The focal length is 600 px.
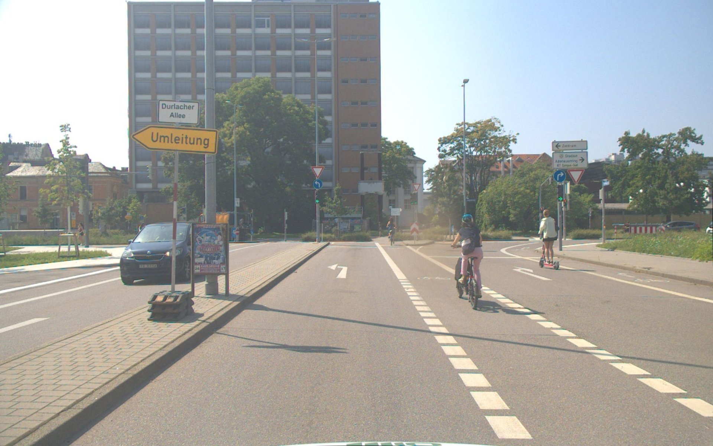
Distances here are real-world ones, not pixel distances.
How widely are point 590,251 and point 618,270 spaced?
312 inches

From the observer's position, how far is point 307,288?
13420mm

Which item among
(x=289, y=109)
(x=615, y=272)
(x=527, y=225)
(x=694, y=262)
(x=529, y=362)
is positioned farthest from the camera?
(x=289, y=109)

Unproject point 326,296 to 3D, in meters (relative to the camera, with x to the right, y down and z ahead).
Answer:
(-0.73, 1.47, 12.04)

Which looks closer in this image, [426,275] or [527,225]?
[426,275]

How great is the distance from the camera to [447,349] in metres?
7.33

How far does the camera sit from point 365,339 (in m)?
7.86

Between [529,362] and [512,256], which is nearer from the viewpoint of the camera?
[529,362]

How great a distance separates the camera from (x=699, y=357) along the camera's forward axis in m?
6.97

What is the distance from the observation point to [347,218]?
76046mm

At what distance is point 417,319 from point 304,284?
5217 millimetres

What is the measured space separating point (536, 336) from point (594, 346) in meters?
0.77

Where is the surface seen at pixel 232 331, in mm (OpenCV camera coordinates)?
(-1771, 1454, 8156)

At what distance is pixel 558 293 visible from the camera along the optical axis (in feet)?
43.3

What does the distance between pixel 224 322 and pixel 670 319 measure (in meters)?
7.10

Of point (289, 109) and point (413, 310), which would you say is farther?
point (289, 109)

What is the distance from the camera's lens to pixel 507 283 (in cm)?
1497

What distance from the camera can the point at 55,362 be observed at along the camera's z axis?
5.81 m

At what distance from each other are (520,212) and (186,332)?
61.6 meters

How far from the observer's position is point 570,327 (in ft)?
29.2

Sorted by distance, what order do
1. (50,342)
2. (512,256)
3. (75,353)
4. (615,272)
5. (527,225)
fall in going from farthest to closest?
(527,225)
(512,256)
(615,272)
(50,342)
(75,353)

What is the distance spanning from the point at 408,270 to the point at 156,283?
7597mm

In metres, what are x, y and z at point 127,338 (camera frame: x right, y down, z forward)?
(-2.76, 1.34, 7.05)
